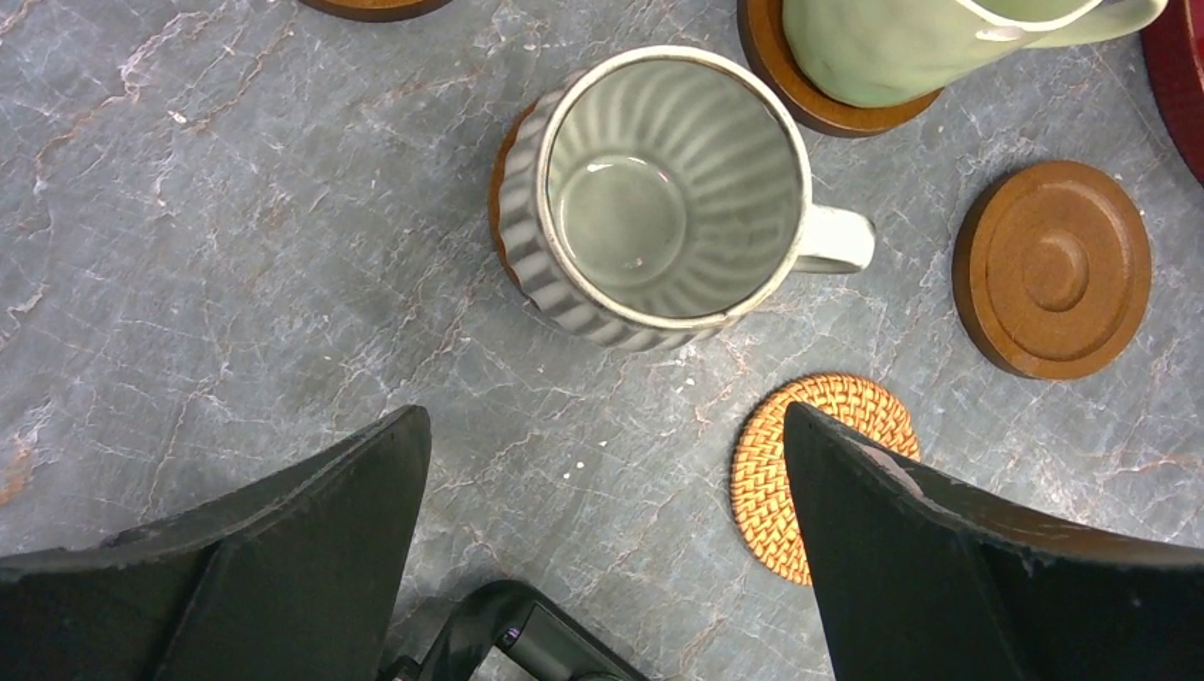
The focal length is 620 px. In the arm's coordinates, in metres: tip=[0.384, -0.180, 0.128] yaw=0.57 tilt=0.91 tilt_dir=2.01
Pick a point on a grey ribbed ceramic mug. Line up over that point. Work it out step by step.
Grey ribbed ceramic mug: at (662, 220)
Going straight down, the gripper lands at: (560, 390)
Offset right in the image ≈ 0.042 m
Offset up in the image ≈ 0.071 m
Image right, in the arm's axes = (cos(yaw), sin(yaw)) = (cos(0.57), sin(0.57)) = (0.842, 0.540)
Image up, in the arm's axes = (-sin(yaw), cos(yaw)) = (-0.540, 0.842)
Move = offset right × image right + offset up × image up = 0.042 × (0.842, 0.540) + 0.071 × (-0.540, 0.842) = (-0.003, 0.082) m
New position = tip + move = (0.384, -0.180) + (-0.003, 0.082) = (0.381, -0.098) m
Length of the move = √((-0.003)² + 0.082²) = 0.082 m
Lined up to begin with (within 0.02 m)? 0.082 ≥ 0.02, so no
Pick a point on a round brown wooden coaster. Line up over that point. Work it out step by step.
Round brown wooden coaster: at (1051, 251)
Going straight down, the gripper lands at: (560, 390)
Offset right in the image ≈ 0.247 m
Offset up in the image ≈ 0.065 m
Image right, in the arm's axes = (cos(yaw), sin(yaw)) = (cos(0.57), sin(0.57)) = (0.842, 0.540)
Image up, in the arm's axes = (-sin(yaw), cos(yaw)) = (-0.540, 0.842)
Move = offset right × image right + offset up × image up = 0.247 × (0.842, 0.540) + 0.065 × (-0.540, 0.842) = (0.173, 0.188) m
New position = tip + move = (0.384, -0.180) + (0.173, 0.188) = (0.557, 0.008) m
Length of the move = √(0.173² + 0.188²) = 0.255 m
Lined up to begin with (within 0.02 m)? 0.255 ≥ 0.02, so no
